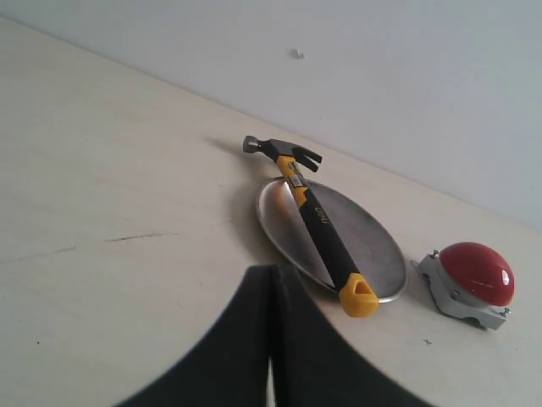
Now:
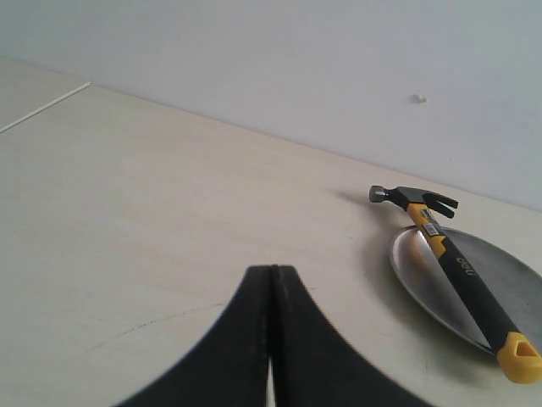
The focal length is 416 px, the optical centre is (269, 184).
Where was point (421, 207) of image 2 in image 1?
[289, 159]
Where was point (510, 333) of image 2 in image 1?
[351, 274]
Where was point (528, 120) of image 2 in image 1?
[387, 87]
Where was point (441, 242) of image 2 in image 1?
[303, 192]
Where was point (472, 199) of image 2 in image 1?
[334, 156]
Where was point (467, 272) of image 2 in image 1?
[322, 220]
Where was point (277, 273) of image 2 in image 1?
on the gripper
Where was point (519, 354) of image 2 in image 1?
[357, 291]
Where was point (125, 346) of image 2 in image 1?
out of view
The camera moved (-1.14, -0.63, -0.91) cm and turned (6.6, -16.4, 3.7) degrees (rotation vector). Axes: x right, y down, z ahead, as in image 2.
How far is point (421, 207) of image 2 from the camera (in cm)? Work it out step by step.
In image 1: (289, 159)
Lens distortion: small
With the camera's turn undone = (289, 159) rotated by (-6.6, 16.4, -3.7) degrees = (413, 202)
Disparity in x = 413 - 421 = -8 px, too small to triangulate
Depth ≈ 53.3 cm
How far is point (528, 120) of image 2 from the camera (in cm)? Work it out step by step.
In image 1: (387, 87)
Lens distortion: small
With the camera's turn undone = (387, 87) rotated by (-6.6, 16.4, -3.7) degrees = (521, 115)
Disparity in x = 521 - 528 = -7 px, too small to triangulate
Depth ≈ 64.6 cm
